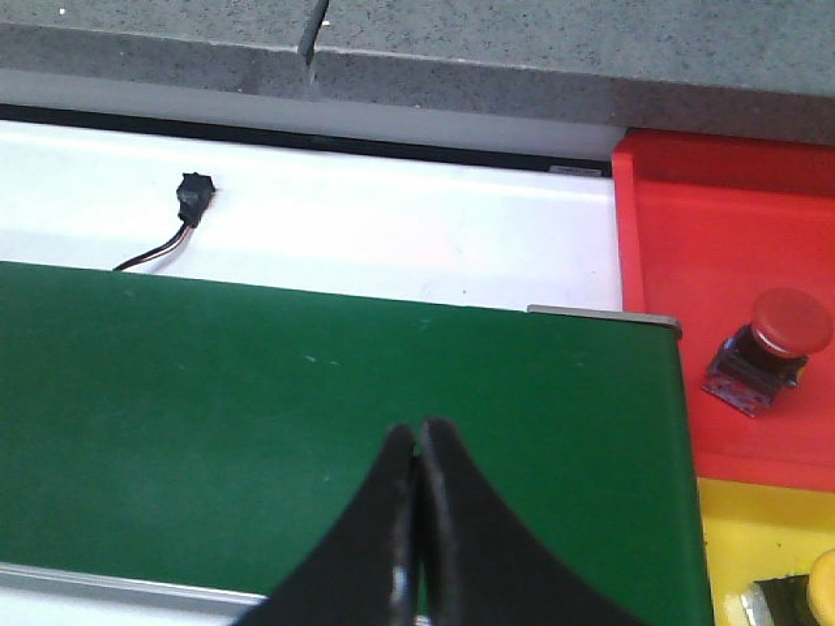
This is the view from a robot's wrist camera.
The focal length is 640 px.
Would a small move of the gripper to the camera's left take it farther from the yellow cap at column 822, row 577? Yes.
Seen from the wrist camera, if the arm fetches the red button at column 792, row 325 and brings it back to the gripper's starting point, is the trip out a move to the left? No.
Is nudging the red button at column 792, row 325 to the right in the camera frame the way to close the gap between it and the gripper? No.
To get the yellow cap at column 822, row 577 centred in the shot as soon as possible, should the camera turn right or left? Right.
